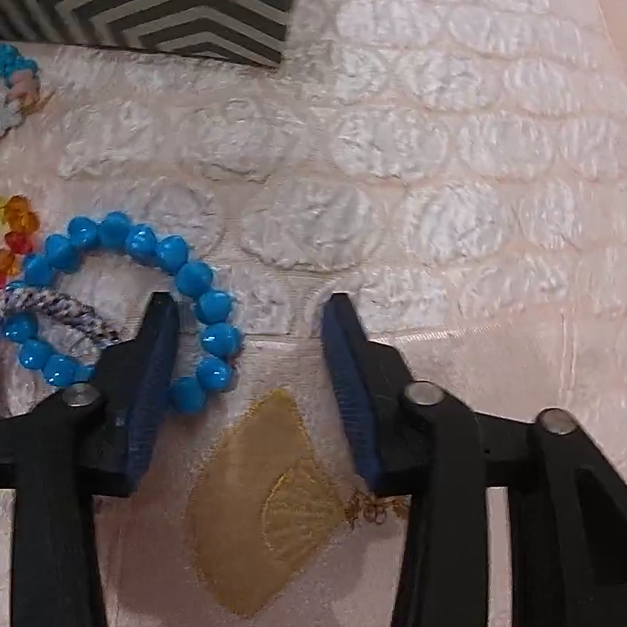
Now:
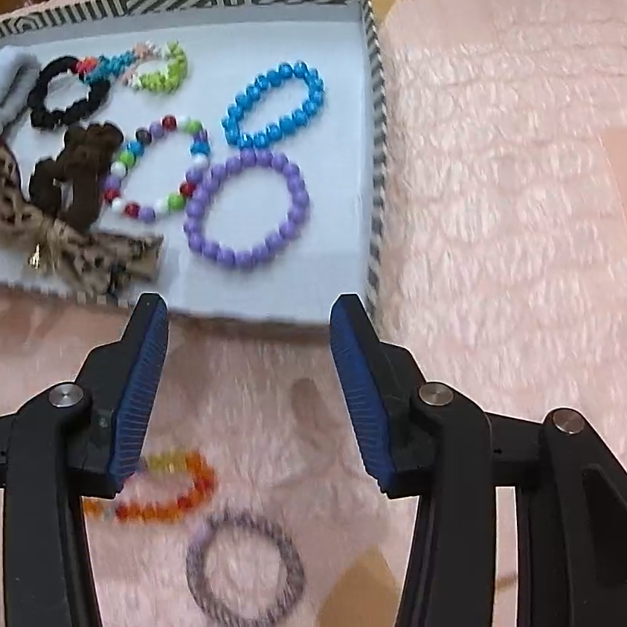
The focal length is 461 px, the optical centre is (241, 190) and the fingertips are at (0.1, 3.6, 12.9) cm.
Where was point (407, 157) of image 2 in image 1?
out of view
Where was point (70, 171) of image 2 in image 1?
out of view
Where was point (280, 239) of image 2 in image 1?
out of view
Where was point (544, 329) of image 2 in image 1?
[525, 114]
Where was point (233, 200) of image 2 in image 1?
out of view
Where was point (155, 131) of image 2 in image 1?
out of view
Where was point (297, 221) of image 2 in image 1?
out of view
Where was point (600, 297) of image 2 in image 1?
[590, 101]
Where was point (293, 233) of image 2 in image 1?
out of view
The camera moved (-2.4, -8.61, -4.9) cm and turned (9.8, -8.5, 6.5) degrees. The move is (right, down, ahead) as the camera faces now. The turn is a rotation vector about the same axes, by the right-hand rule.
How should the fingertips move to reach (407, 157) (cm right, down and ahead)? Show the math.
Match in image 1: out of view, so can't triangulate
Depth ~ 24.5 cm
Right of the camera ~ 9.2 cm
Down from the camera ~ -1.8 cm
Offset = (right, down, depth) - fingertips = (9.2, -1.8, 24.5) - (0.1, 3.6, 12.9) = (9.1, -5.4, 11.6) cm
Between the fingers? no
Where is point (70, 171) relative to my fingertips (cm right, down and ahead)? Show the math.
Match in image 1: out of view, so can't triangulate
Depth ~ 25.1 cm
Right of the camera ~ -9.8 cm
Down from the camera ~ -1.1 cm
Offset = (right, down, depth) - fingertips = (-9.8, -1.1, 25.1) - (0.1, 3.6, 12.9) = (-9.9, -4.7, 12.2) cm
Between the fingers? no
